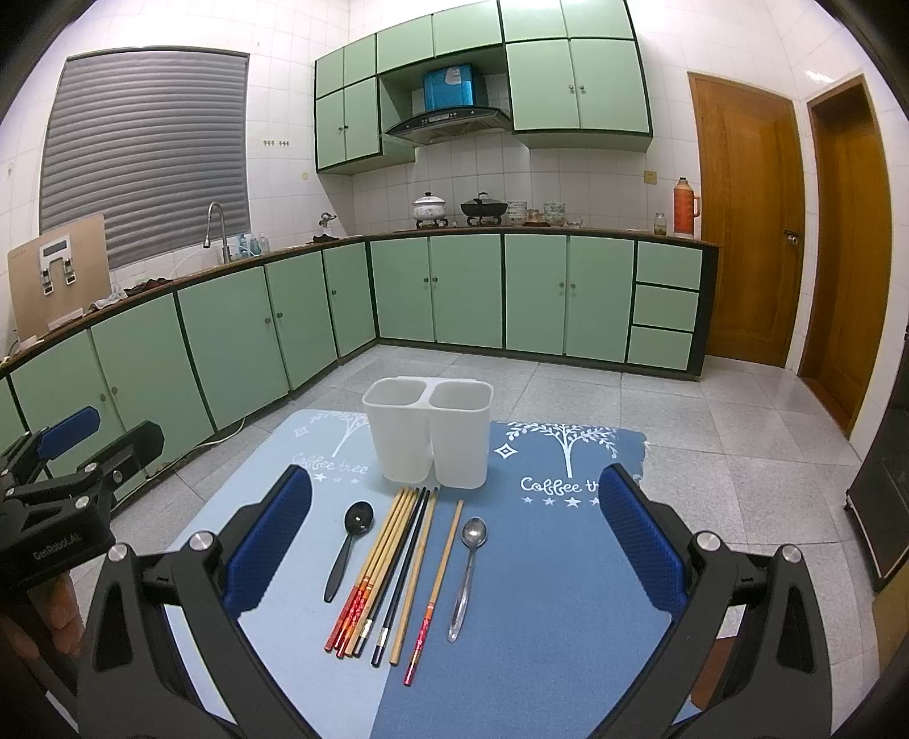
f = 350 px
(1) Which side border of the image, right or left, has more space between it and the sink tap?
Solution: right
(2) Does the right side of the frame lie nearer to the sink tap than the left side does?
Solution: no
